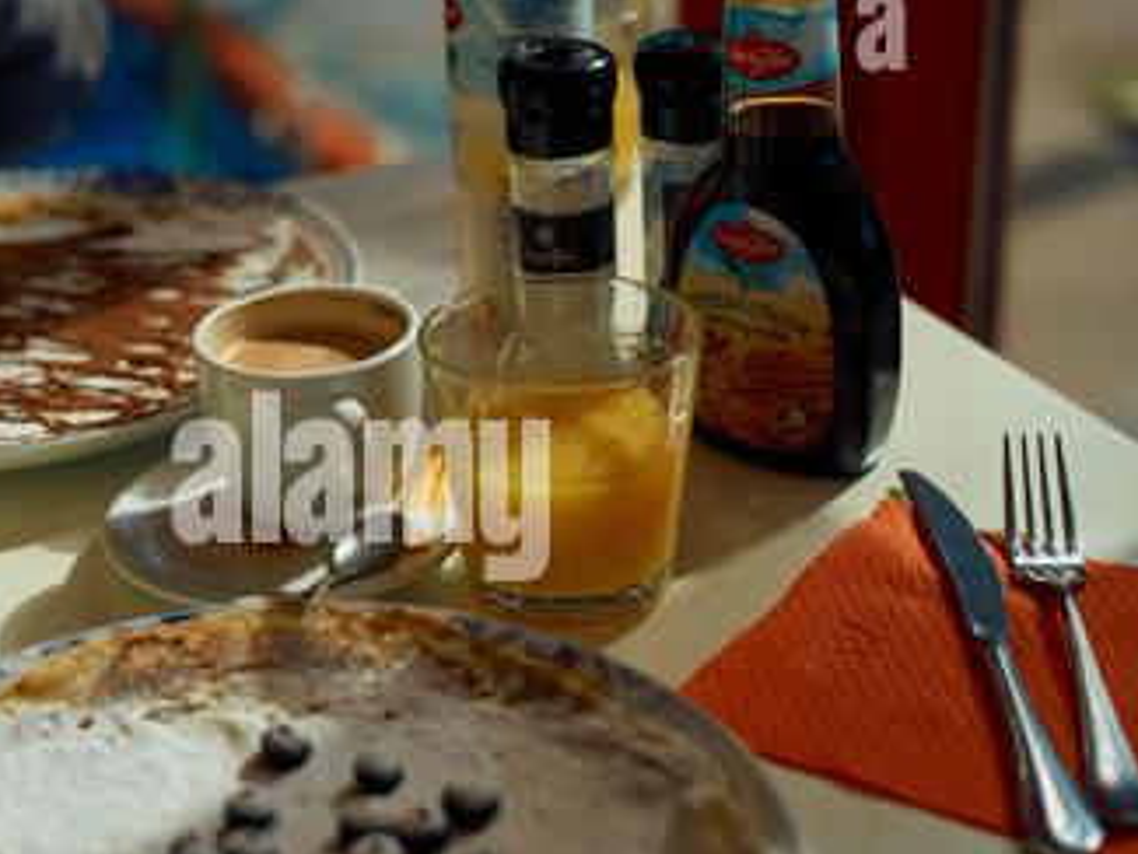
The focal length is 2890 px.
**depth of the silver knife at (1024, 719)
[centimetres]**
Close to 91.2 cm.

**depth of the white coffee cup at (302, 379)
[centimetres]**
Close to 101.1 cm.

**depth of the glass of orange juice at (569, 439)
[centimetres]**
Close to 99.0 cm.

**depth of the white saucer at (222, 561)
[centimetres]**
Close to 103.4 cm.

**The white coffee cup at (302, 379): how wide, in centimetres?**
I'd put it at 8.3 cm.

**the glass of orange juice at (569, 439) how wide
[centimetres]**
8.7 cm, roughly.

